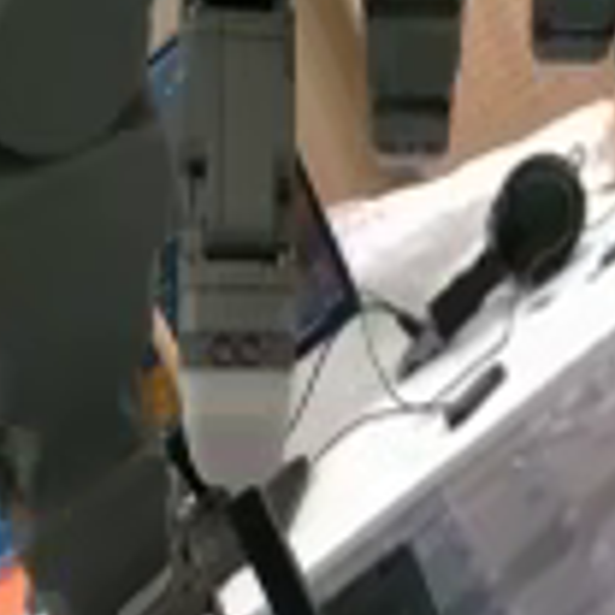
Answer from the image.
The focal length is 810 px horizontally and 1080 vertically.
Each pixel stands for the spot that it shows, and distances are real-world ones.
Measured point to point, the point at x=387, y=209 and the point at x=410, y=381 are 17.5cm apart.
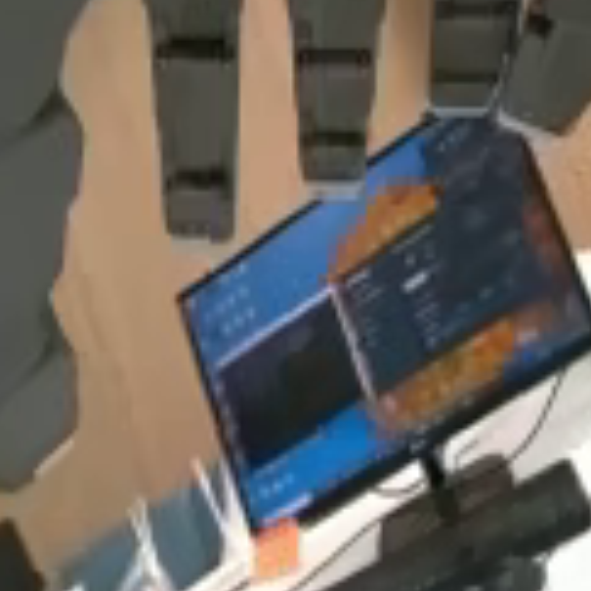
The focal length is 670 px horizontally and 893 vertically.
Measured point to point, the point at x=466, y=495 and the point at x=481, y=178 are 33.1cm apart.
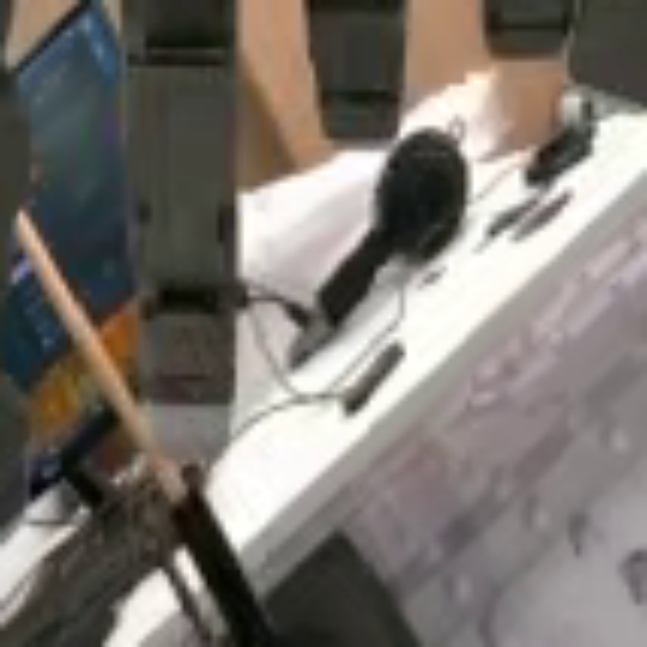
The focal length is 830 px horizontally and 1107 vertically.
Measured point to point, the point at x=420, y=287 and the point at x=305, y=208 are 20.7cm apart.
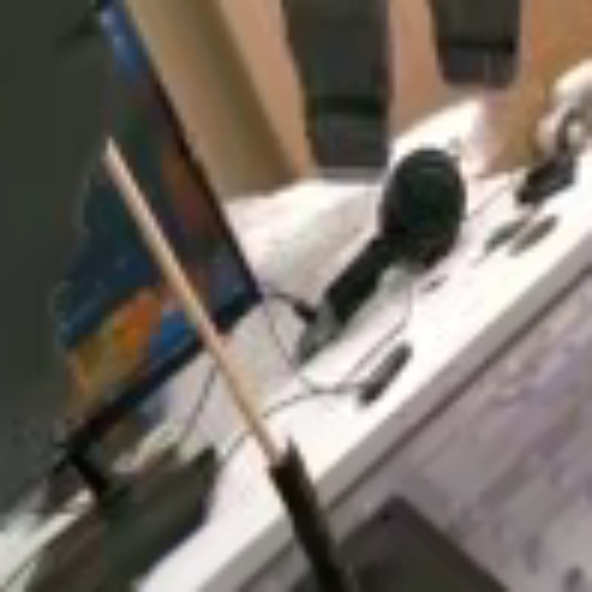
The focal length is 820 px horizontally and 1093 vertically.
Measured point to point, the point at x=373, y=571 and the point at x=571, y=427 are 7.9cm apart.
